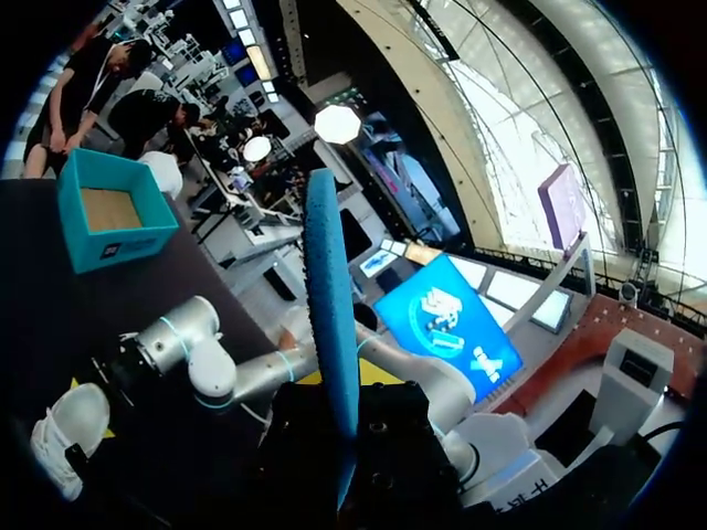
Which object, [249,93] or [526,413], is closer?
[526,413]

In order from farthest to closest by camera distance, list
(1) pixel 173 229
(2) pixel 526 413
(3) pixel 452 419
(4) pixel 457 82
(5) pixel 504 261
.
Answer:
(5) pixel 504 261
(4) pixel 457 82
(2) pixel 526 413
(1) pixel 173 229
(3) pixel 452 419

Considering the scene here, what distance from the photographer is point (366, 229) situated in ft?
21.057

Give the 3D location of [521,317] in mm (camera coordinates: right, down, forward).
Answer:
(1436, 398, 1562)

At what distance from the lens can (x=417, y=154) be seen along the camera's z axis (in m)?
5.485

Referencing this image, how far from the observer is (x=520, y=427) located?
32.3 centimetres

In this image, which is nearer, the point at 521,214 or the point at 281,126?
the point at 521,214

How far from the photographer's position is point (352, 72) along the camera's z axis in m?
4.607

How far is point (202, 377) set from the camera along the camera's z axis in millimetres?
332

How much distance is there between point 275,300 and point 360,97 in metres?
5.542

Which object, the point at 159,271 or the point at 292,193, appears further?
the point at 292,193

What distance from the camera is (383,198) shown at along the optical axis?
6140 millimetres

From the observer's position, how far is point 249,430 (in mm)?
506

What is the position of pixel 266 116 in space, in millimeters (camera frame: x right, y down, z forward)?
(-2312, -4190, 5055)

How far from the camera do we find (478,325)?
55.19 inches

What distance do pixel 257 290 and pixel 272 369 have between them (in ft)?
8.659

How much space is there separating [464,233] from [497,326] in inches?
200.76

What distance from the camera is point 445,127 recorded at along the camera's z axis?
4.358m

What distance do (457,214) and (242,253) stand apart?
5.376 meters

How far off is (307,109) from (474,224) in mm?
5623

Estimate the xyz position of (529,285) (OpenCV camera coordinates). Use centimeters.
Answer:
(254.6, 21.7, 263.3)

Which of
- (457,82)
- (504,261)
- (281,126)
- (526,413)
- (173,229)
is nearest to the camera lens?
(173,229)

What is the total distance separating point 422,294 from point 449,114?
473.9cm
